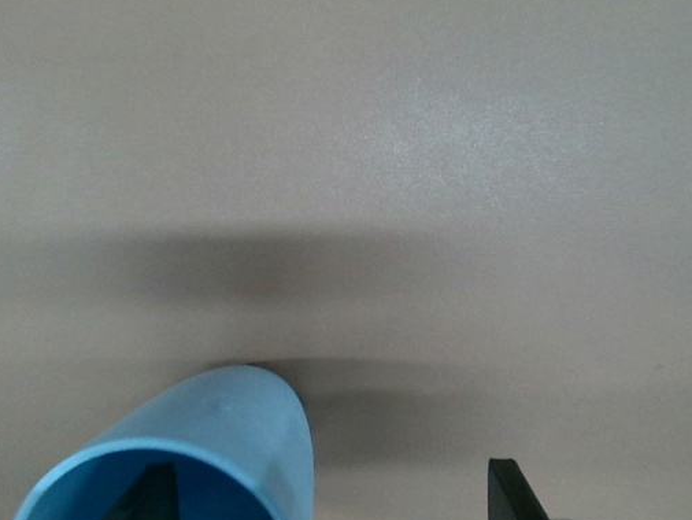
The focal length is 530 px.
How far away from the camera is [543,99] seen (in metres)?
0.214

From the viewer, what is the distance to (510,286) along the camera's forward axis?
0.223 m

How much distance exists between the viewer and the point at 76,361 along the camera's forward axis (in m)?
0.237

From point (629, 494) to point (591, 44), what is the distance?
0.196 m

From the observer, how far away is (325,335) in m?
0.230

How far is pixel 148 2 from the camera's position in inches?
8.62

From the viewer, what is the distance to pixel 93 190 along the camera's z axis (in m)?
0.228

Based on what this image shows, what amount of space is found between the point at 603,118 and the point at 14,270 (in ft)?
0.845

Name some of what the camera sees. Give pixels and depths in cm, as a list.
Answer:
- cup [221, 427]: 15.4 cm

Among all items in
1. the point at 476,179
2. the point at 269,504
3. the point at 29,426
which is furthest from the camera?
the point at 29,426

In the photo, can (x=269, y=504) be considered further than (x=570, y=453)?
No

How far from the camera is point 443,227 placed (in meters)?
0.222

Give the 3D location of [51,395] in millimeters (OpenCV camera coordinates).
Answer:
(-132, 61, 239)

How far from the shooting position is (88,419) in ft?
0.787

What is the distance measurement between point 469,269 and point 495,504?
0.352 feet

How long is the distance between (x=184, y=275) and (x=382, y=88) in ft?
0.375

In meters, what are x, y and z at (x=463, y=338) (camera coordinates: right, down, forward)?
(0.051, 0.034, 0.226)
